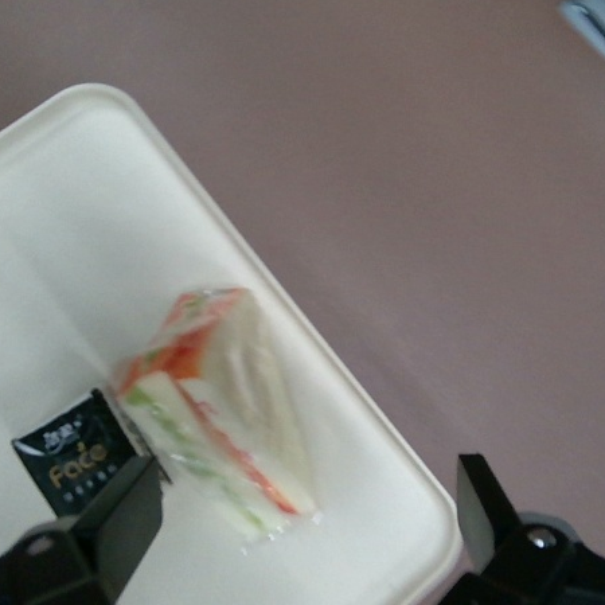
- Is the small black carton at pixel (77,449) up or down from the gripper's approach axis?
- In gripper coordinates, pointing straight at the small black carton at pixel (77,449) requires the gripper to move down.
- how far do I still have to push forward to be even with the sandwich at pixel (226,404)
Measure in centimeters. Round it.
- 10 cm more.
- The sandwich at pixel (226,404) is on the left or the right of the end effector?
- Going by the photo, left.
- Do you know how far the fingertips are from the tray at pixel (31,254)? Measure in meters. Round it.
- 0.25 m away.
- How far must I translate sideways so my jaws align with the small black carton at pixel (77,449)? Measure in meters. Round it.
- 0.14 m left to line up with the small black carton at pixel (77,449).
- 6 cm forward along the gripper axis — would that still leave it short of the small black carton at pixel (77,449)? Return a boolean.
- true
